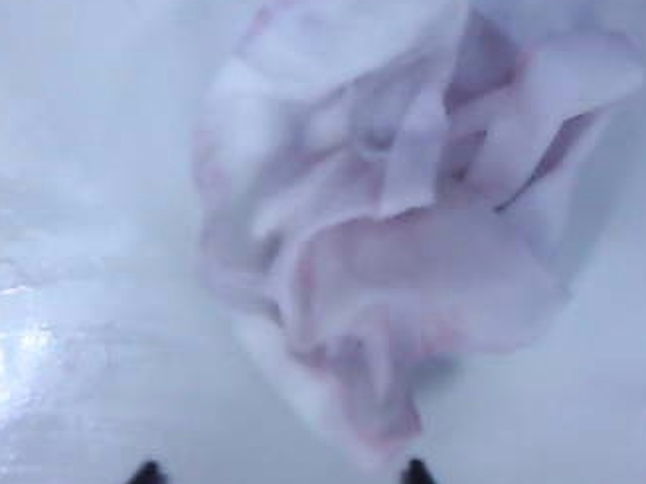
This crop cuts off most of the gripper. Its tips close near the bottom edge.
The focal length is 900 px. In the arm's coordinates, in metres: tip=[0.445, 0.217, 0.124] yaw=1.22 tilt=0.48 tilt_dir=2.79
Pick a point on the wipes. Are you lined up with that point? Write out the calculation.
Wipes: at (388, 228)
Spot straight below the gripper: (331, 277)
Offset right in the picture ≈ 0.012 m
Offset up in the picture ≈ 0.011 m
Picture right, in the arm's axes = (cos(yaw), sin(yaw)) = (cos(1.22), sin(1.22)) = (0.344, 0.939)
Picture up, in the arm's axes = (-sin(yaw), cos(yaw)) = (-0.939, 0.344)
Move = offset right * picture right + offset up * picture up = 0.012 * (0.344, 0.939) + 0.011 * (-0.939, 0.344) = (-0.006, 0.015) m
Target = tip + move = (0.445, 0.217) + (-0.006, 0.015) = (0.439, 0.232) m
Distance to move = sqrt((-0.006)^2 + 0.015^2) = 0.016 m
Lined up (within 0.02 m)? 0.016 < 0.02, so yes
